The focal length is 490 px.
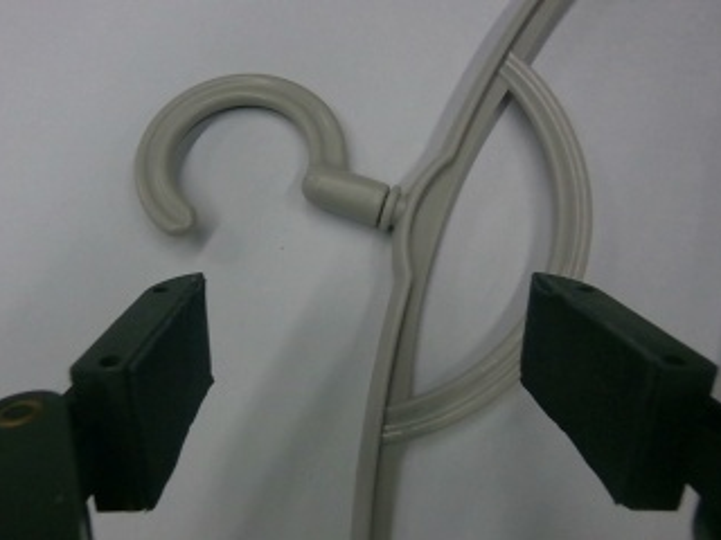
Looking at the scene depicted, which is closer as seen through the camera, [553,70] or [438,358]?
[438,358]

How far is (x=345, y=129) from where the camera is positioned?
0.159 m

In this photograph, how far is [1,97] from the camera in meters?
0.163

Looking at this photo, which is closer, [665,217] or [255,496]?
[255,496]

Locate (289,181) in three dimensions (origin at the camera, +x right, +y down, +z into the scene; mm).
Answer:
(-23, -28, 154)

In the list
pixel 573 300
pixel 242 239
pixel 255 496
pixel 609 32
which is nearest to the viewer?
pixel 573 300

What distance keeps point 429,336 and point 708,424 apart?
0.076 m

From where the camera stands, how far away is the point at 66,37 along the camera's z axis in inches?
6.72

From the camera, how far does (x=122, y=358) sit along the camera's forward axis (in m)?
0.065

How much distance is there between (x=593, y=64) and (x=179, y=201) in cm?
14.2

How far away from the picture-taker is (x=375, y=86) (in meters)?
0.164

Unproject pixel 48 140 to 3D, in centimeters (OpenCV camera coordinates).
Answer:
(-10.6, -4.4, 15.8)

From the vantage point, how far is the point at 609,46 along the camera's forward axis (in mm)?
168

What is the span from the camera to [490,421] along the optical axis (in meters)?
0.133

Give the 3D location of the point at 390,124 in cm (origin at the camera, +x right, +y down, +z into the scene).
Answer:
(1.0, -4.7, 16.0)

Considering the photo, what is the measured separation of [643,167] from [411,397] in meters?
0.101

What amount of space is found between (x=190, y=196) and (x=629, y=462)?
132 millimetres

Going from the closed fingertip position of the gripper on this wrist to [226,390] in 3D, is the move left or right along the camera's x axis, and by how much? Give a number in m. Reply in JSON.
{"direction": "left", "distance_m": 0.041}

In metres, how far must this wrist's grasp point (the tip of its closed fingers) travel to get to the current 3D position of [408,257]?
0.031

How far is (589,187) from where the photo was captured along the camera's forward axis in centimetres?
15.0

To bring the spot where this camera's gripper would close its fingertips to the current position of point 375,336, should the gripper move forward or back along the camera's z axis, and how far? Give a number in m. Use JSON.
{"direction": "forward", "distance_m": 0.027}

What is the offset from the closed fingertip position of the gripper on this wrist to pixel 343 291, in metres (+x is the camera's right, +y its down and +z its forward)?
(-0.008, 0.000, 0.031)

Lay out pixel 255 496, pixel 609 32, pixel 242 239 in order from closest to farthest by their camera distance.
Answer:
pixel 255 496 → pixel 242 239 → pixel 609 32

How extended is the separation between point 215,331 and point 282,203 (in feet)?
0.146

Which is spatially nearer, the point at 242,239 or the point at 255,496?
the point at 255,496

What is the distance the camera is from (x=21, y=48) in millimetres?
169

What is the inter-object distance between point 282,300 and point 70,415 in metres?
0.082
